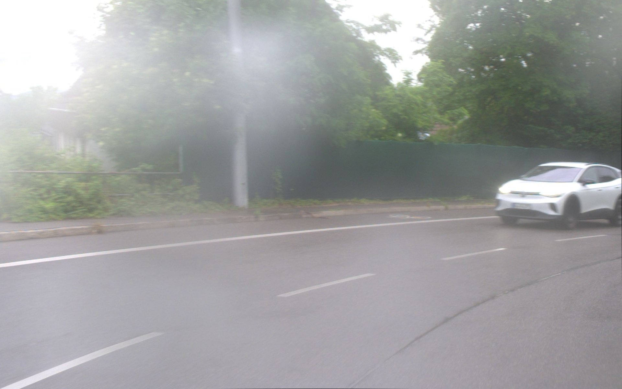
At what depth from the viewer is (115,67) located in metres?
27.1

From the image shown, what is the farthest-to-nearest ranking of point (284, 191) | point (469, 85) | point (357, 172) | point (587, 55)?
point (587, 55) → point (469, 85) → point (357, 172) → point (284, 191)

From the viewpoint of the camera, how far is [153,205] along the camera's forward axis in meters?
23.6

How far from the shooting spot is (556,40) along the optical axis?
126ft

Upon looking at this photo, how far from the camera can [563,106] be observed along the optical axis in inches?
1575

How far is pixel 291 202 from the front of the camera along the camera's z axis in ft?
92.4

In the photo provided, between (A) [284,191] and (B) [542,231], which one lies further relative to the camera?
(A) [284,191]

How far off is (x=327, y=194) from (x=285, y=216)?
4.51 m

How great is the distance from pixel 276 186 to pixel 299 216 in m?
2.14

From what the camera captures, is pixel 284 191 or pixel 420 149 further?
pixel 420 149

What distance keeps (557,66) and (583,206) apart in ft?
44.7

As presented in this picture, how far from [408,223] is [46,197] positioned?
29.6 feet

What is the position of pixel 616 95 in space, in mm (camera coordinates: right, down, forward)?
(11156, -3439, 40329)

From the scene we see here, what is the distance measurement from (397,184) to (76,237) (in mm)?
15511

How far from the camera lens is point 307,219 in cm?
2535

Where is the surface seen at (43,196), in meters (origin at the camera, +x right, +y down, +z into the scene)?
(-4.89, 0.11, 20.42)

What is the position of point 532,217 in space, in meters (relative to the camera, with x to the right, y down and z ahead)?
(5.61, 0.68, 27.89)

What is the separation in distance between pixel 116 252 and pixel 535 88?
2536cm

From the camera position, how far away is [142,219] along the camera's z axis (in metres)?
21.5

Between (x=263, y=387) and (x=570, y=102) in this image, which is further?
(x=570, y=102)

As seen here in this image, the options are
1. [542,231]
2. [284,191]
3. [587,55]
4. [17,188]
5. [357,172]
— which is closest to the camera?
[17,188]

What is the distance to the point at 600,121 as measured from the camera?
40015 mm

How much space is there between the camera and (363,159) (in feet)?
102
